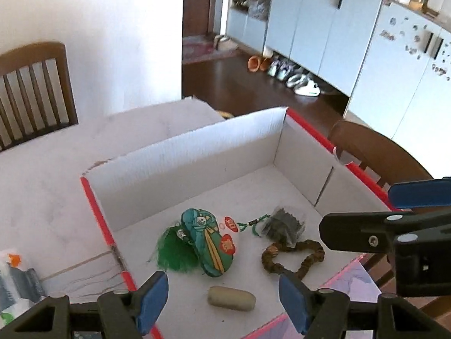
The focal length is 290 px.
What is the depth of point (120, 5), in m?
0.876
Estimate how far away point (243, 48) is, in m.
2.553
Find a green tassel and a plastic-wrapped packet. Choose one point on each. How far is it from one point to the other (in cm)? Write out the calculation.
Green tassel: pixel (176, 254), depth ≈ 33.9 cm
Plastic-wrapped packet: pixel (283, 226), depth ≈ 35.1 cm
Offset in the image plane ≈ 13.4 cm
Depth offset = 35.1 - 33.9 = 1.2 cm
Distance = √(offset in the image plane² + depth offset²) = √(13.4² + 1.2²) = 13.5 cm
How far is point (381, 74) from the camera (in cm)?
151.9
